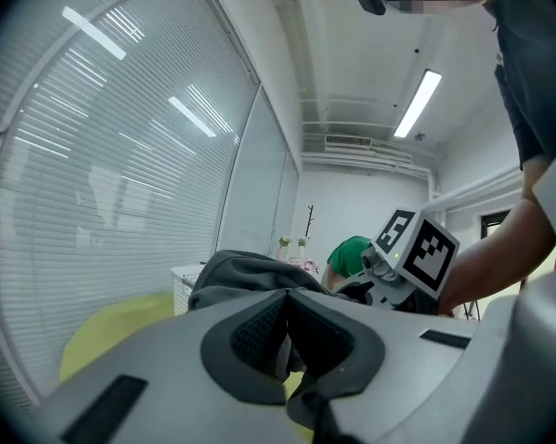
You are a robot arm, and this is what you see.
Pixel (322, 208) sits two hundred ninety centimetres from the camera.
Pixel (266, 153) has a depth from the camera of one hundred forty-five centimetres.
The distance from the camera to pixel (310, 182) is three hundred two centimetres.
